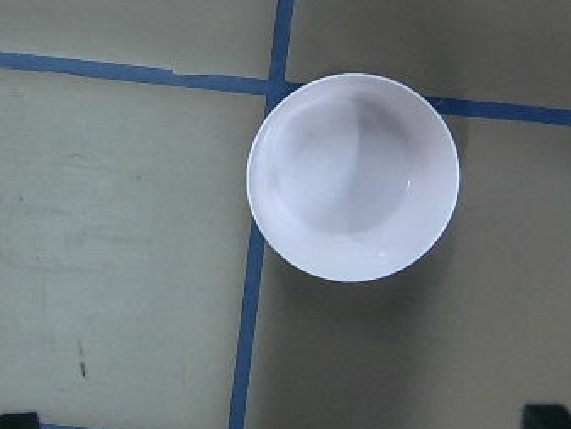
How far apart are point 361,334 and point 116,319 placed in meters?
0.16

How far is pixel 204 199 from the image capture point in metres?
0.49

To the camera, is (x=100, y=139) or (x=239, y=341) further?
(x=239, y=341)

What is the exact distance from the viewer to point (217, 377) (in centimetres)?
51.7

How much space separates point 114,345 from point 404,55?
0.26 metres

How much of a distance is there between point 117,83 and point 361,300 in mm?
205

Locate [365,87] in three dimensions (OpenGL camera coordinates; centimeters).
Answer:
(4.6, 7.3, -45.5)

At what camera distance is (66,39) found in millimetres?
463

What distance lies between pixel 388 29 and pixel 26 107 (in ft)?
0.74

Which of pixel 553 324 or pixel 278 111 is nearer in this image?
pixel 278 111

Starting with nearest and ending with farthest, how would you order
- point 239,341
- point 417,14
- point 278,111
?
point 278,111
point 417,14
point 239,341

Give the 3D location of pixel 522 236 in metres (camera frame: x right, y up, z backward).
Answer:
(0.147, -0.013, -0.508)

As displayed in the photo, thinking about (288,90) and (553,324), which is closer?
(288,90)

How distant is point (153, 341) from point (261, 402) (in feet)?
0.27

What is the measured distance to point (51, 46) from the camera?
464mm

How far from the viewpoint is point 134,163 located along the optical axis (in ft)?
1.58

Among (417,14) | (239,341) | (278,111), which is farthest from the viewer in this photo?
(239,341)

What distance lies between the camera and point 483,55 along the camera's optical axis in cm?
48.1

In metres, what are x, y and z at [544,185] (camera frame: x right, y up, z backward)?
(0.159, 0.019, -0.501)

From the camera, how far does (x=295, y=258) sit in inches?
18.19

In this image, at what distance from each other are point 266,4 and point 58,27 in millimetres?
128

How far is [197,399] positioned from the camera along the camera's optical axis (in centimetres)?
51.9

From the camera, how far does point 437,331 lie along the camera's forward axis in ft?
1.70
